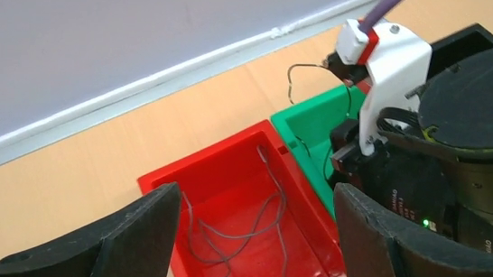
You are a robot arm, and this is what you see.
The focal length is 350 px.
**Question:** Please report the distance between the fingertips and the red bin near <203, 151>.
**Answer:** Estimated at 6 inches.

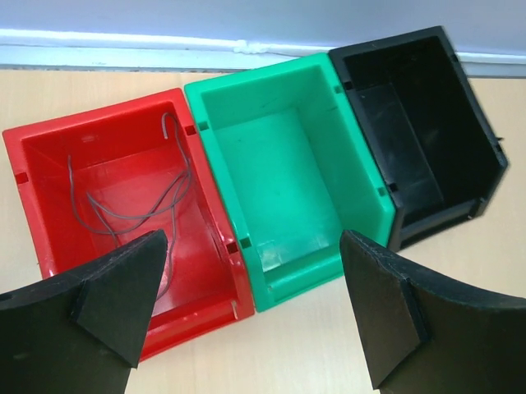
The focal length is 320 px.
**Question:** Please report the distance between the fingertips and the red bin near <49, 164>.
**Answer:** Estimated at 7 inches.

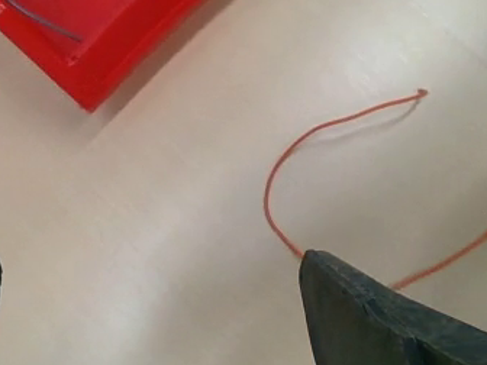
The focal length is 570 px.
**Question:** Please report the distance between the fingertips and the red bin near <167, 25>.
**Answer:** Estimated at 6 inches.

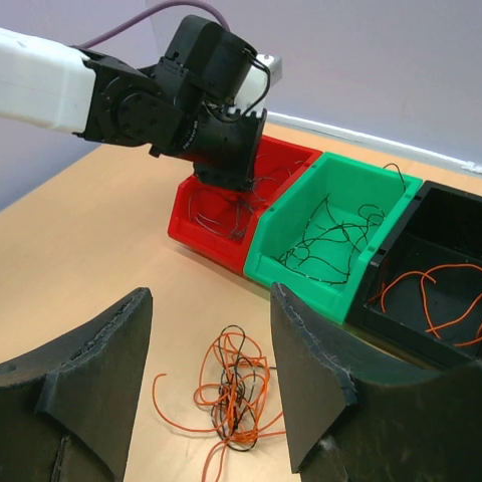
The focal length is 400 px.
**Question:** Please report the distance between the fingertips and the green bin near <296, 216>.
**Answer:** Estimated at 13 inches.

